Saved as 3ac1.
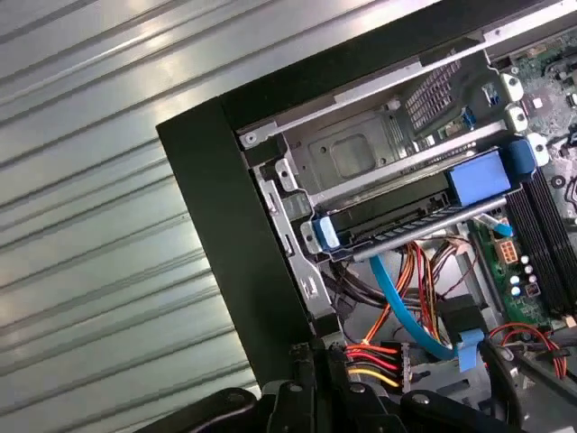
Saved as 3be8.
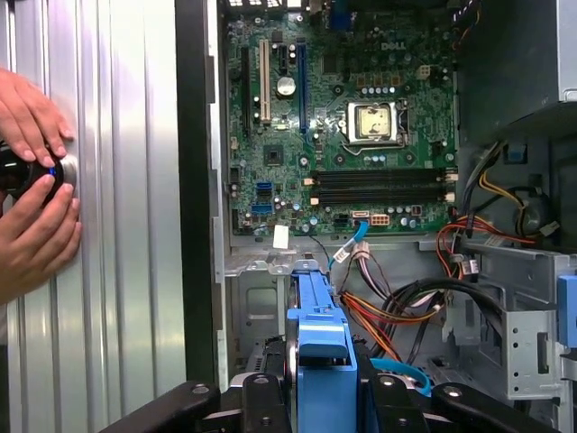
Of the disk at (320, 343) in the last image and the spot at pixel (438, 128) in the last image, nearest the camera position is the disk at (320, 343) in the last image.
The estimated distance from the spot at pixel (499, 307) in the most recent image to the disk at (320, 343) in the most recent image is 9.3in.
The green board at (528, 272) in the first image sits 12.2in from the camera.
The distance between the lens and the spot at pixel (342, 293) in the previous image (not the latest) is 11.2in.
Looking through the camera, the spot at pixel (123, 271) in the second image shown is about 16.4in away.
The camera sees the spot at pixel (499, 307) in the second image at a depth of 11.3in.
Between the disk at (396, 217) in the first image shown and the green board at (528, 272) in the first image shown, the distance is 7.8in.
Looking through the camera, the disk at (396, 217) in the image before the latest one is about 7.5in away.
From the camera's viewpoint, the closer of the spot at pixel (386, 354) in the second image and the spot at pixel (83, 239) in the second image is the spot at pixel (386, 354) in the second image.
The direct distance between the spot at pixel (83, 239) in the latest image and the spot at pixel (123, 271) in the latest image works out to 2.4in.
